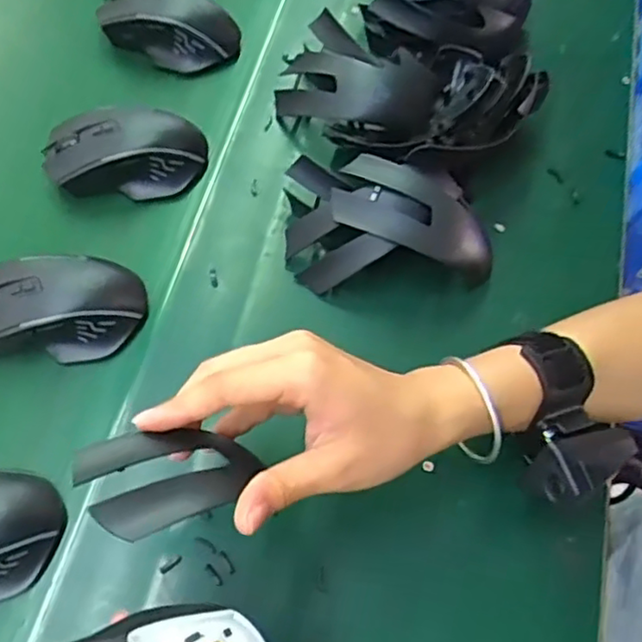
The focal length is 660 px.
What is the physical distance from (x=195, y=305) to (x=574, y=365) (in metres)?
0.243

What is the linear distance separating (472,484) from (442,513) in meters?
0.025

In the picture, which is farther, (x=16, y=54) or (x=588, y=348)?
(x=16, y=54)

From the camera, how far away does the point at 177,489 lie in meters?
0.275

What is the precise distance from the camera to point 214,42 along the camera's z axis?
53.9 cm

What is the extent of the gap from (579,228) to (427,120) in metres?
0.134

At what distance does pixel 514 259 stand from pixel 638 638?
0.828ft

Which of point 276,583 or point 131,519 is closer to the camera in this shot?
point 131,519

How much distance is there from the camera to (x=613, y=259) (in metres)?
0.483

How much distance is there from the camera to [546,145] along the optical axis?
0.527m

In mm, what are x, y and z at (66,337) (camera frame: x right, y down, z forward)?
(-165, 11, 413)

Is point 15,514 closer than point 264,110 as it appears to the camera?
Yes

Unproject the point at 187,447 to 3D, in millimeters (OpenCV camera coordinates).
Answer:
(-62, 58, 297)

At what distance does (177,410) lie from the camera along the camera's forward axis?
0.966 ft

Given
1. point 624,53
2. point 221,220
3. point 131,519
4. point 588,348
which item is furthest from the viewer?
point 624,53

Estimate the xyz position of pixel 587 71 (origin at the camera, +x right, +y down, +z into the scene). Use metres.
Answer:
(0.214, -0.202, 0.568)

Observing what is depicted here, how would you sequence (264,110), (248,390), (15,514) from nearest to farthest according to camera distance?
(248,390) < (15,514) < (264,110)

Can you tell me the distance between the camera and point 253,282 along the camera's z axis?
0.455 m

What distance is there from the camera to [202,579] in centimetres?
36.0

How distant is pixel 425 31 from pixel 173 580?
44.1 cm

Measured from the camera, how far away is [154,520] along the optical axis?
0.860 ft

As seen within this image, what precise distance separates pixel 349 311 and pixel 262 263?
0.225 ft

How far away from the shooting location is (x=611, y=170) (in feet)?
1.722
